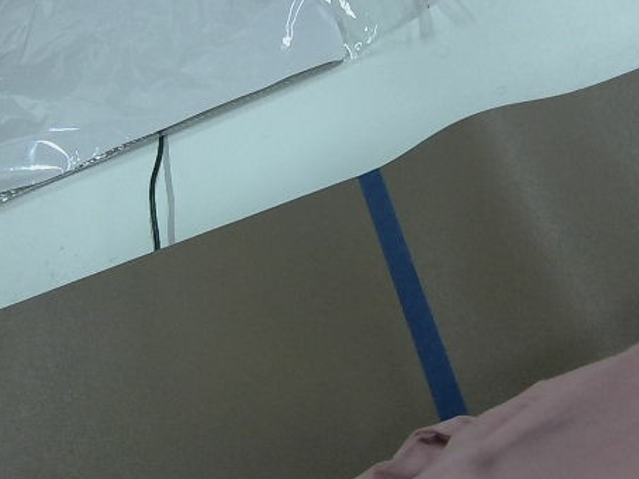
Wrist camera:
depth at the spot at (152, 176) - 46 cm.
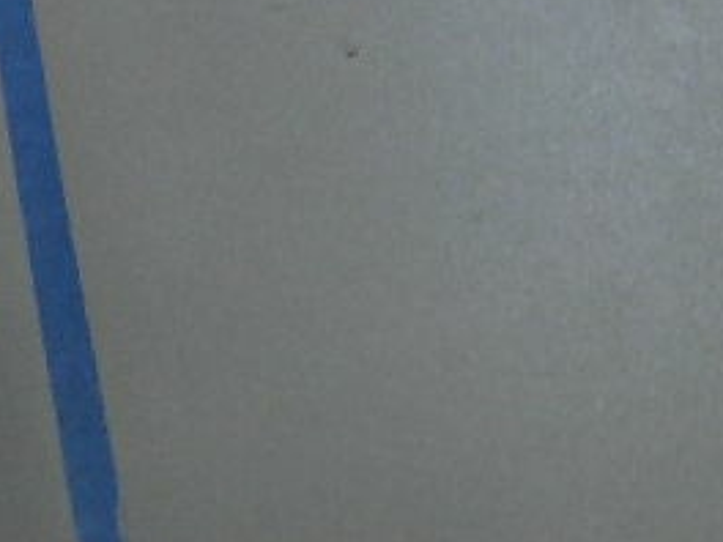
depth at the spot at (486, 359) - 26 cm.
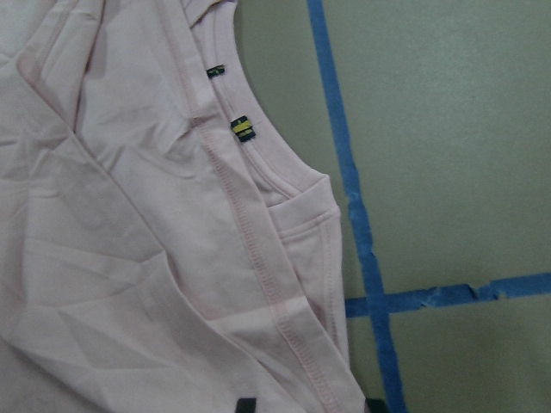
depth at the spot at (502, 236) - 21 cm.
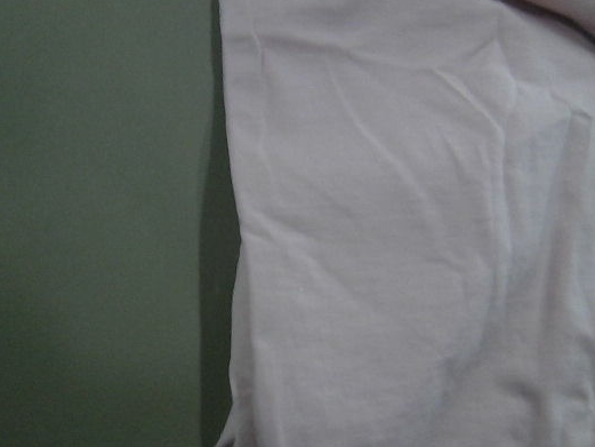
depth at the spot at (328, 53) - 21 cm.
